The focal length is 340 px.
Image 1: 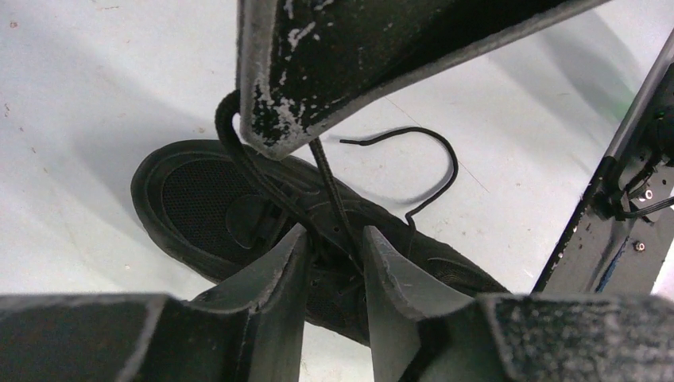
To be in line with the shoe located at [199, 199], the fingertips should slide 76 mm left.
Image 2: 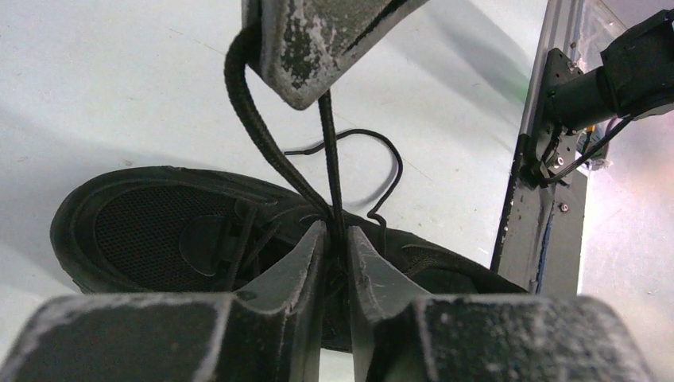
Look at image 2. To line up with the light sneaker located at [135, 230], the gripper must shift left.
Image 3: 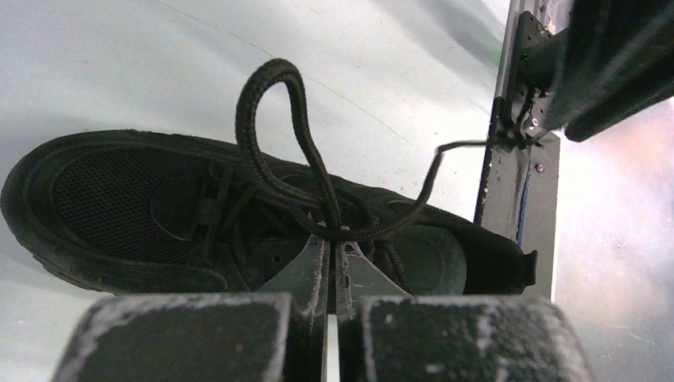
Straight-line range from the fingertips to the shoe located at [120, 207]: 96 mm.
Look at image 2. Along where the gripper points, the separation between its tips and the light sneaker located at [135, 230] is 8 mm.
